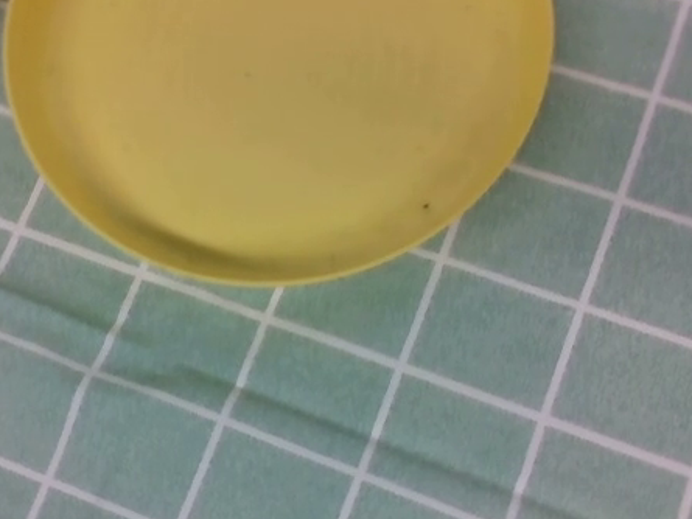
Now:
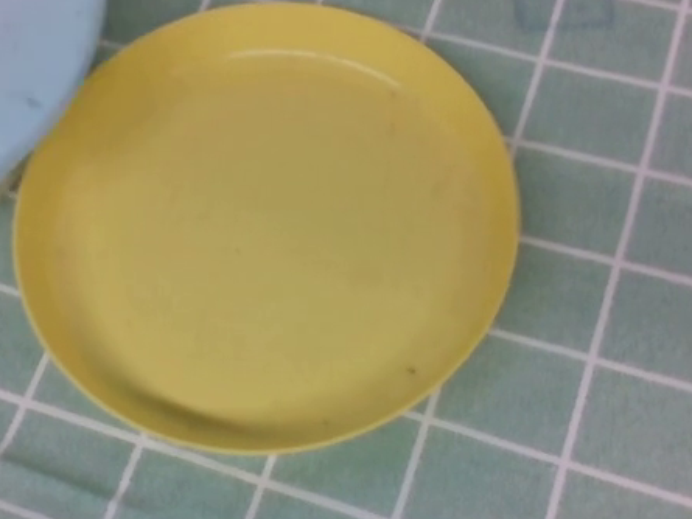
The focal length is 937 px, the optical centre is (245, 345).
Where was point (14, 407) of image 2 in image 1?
[7, 234]
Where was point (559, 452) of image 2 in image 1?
[577, 296]
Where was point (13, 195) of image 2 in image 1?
[4, 4]
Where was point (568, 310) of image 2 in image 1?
[598, 146]
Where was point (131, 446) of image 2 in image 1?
[130, 278]
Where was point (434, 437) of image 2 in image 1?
[448, 277]
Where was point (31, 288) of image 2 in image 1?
[25, 105]
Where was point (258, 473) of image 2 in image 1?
[262, 309]
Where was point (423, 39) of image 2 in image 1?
out of view
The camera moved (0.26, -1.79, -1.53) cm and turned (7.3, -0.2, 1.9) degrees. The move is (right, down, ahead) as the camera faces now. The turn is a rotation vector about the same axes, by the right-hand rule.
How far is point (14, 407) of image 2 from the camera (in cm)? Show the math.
Same point in image 1: (7, 234)
Lens distortion: small
With the camera's turn undone = (7, 234) rotated by (-7.3, 0.2, -1.9) degrees = (10, 362)
Disparity in y = 362 - 407 = -45 px
Pixels from centre = 362 - 345 = 17 px
Depth = (focal length × move down - pixels from centre × move ahead) / disparity = (937 × (-1.79) - 17 × (-1.53)) / (-45) = (-1677.23 - (-26.01)) / (-45) = -1651.22 / (-45) = 36.7 cm
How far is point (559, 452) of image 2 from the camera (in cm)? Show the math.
Same point in image 1: (577, 296)
Lens distortion: small
With the camera's turn undone = (577, 296) rotated by (-7.3, 0.2, -1.9) degrees = (581, 404)
Disparity in y = 404 - 452 = -48 px
Pixels from centre = 404 - 345 = 59 px
Depth = (focal length × move down - pixels from centre × move ahead) / disparity = (937 × (-1.79) - 59 × (-1.53)) / (-48) = (-1677.23 - (-90.27)) / (-48) = -1586.96 / (-48) = 33.1 cm
